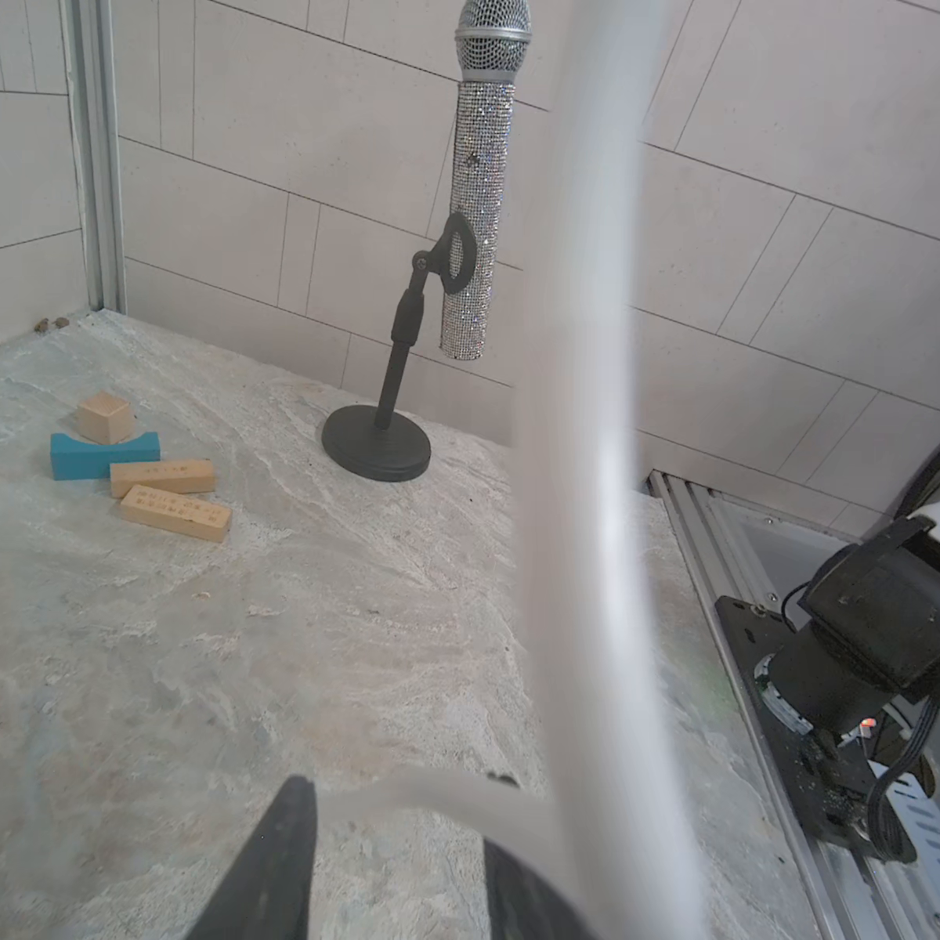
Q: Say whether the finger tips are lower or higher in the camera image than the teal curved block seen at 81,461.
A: The finger tips are lower in the camera image.
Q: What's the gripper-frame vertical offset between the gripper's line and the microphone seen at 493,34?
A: That's 18.2 centimetres up, gripper frame.
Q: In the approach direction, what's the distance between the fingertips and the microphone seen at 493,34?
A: 36.5 centimetres or so.
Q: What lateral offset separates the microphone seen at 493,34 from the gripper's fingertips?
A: I'd say 5.9 centimetres to the right.
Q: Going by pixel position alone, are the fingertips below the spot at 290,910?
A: No.
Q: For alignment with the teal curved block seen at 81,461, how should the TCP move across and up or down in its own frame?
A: Move 24.2 centimetres to the left and 7.2 centimetres down.
